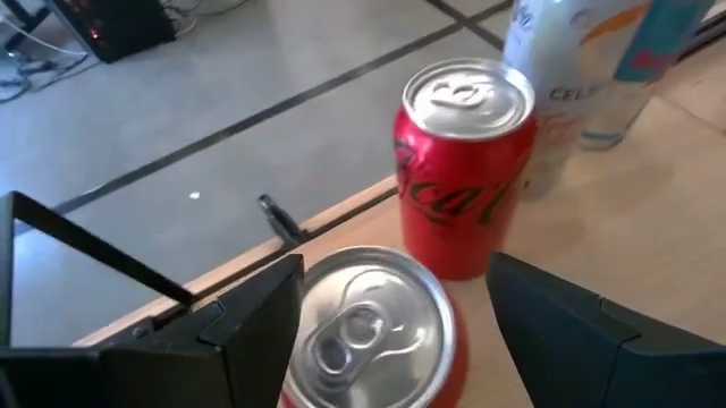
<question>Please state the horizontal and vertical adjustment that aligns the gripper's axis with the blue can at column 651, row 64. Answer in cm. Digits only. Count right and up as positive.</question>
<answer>[16.2, 6.2]</answer>
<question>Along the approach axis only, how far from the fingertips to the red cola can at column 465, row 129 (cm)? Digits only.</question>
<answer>5.3</answer>
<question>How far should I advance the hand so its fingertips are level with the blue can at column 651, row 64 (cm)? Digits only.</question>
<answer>14.0</answer>
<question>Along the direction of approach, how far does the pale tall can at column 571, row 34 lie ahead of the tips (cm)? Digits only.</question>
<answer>8.2</answer>
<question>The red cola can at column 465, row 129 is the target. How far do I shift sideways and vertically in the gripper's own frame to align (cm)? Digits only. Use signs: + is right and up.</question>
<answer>[3.0, 3.4]</answer>
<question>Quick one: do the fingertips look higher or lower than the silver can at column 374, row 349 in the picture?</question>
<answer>higher</answer>
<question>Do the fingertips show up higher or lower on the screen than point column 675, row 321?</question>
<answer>higher</answer>
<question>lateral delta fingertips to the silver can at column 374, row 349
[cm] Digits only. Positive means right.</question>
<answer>-0.7</answer>
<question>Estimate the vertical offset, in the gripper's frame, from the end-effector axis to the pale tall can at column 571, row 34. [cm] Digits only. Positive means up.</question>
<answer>7.2</answer>
